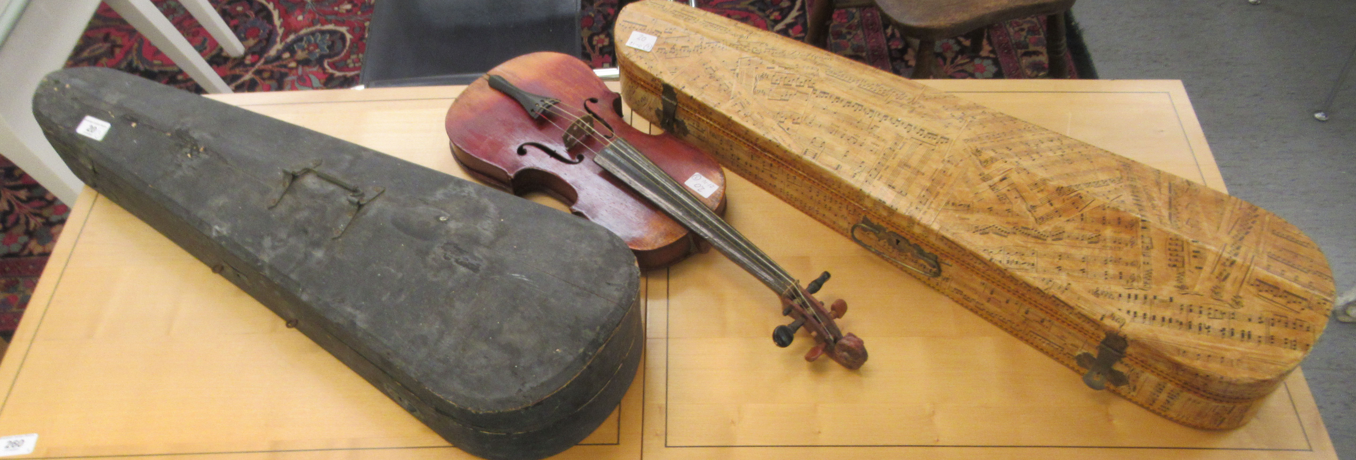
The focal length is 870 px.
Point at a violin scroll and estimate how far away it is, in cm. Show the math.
Position in the image: (819, 326)
Endpoints: (783, 296), (861, 364)
Size in pixels = √((861 - 783)² + (364 - 296)²) = 103 px
Actual size ≈ 9.6 cm
Distance from the camera = focal length × actual size / size in pixels = 870 × 9.6 / 103 = 81.1 cm
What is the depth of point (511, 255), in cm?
77.8
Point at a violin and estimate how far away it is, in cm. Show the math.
Position in the image: (627, 171)
Endpoints: (476, 82), (863, 342)
Size in pixels = √((863 - 476)² + (342 - 82)²) = 466 px
Actual size ≈ 48.5 cm
Distance from the camera = focal length × actual size / size in pixels = 870 × 48.5 / 466 = 90.5 cm
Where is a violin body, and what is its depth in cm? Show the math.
Position in the image: (571, 167)
Endpoints: (463, 91), (720, 210)
Size in pixels = √((720 - 463)² + (210 - 91)²) = 283 px
Actual size ≈ 30.1 cm
Distance from the camera = focal length × actual size / size in pixels = 870 × 30.1 / 283 = 92.5 cm
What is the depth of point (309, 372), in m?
0.862
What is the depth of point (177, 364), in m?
0.872
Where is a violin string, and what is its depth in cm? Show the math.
Position in the image: (695, 212)
Endpoints: (556, 103), (833, 337)
Size in pixels = √((833 - 556)² + (337 - 103)²) = 363 px
Actual size ≈ 34.7 cm
Distance from the camera = focal length × actual size / size in pixels = 870 × 34.7 / 363 = 83.2 cm
